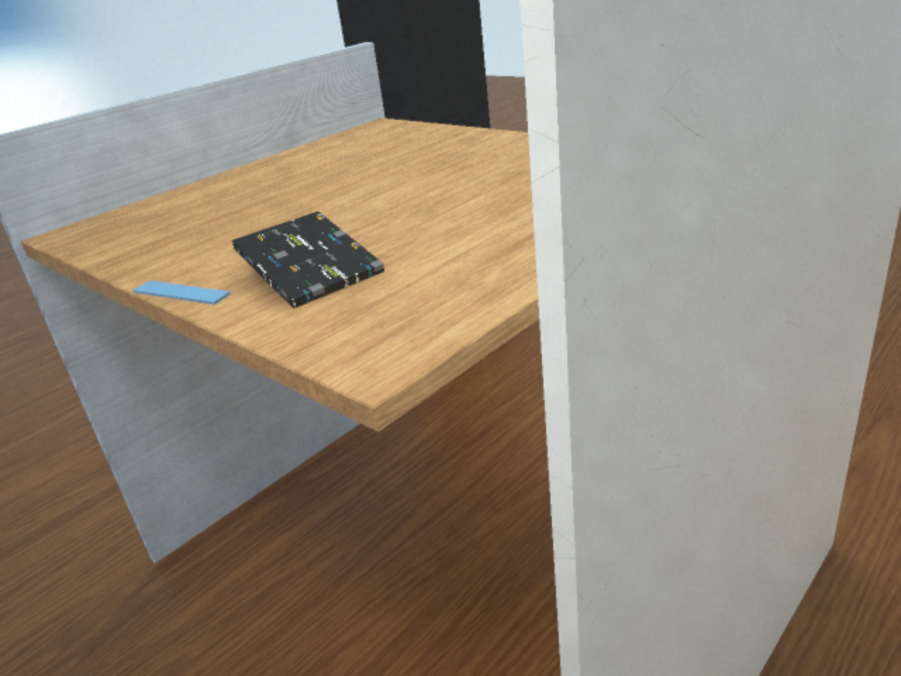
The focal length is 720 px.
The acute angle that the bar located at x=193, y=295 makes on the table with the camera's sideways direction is 27 deg.
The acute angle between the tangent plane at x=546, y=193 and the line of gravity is 0 deg.
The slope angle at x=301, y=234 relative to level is 13 deg.
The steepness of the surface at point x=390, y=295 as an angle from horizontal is 0 deg.
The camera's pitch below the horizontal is 29 deg.
